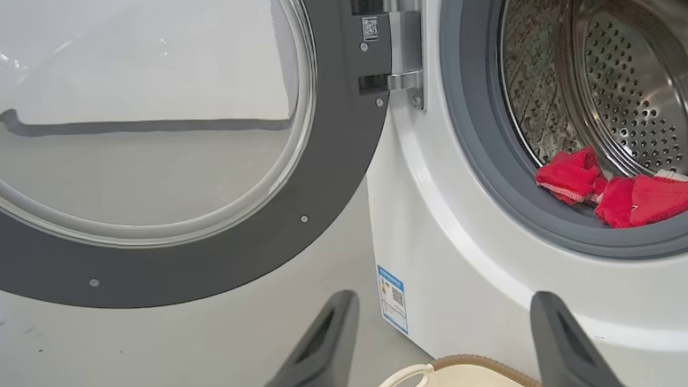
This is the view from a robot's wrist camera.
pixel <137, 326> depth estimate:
80.9 centimeters
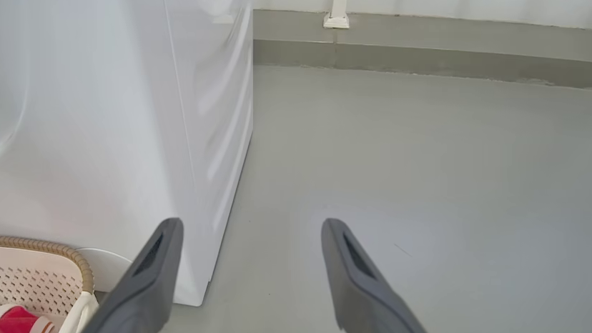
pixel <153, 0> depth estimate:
19.9 centimeters
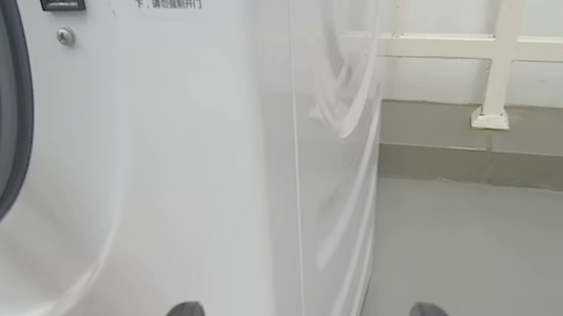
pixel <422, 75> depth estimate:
104.7 centimeters
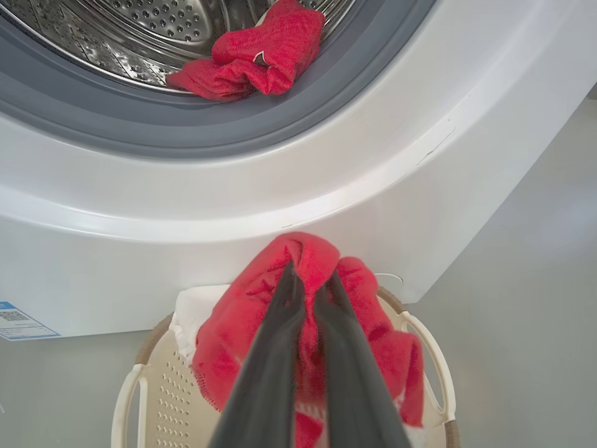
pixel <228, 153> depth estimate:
22.8 centimeters
